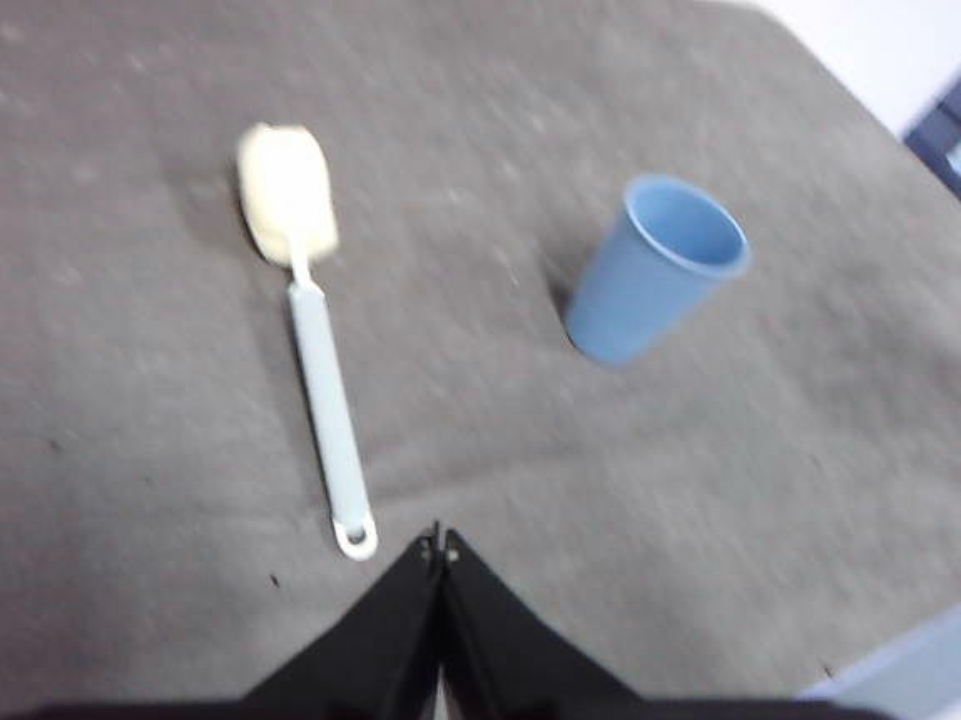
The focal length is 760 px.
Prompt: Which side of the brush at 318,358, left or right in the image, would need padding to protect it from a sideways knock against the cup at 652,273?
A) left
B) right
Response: B

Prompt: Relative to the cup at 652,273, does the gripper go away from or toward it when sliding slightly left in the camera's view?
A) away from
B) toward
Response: A

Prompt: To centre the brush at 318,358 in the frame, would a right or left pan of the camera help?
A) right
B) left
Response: B

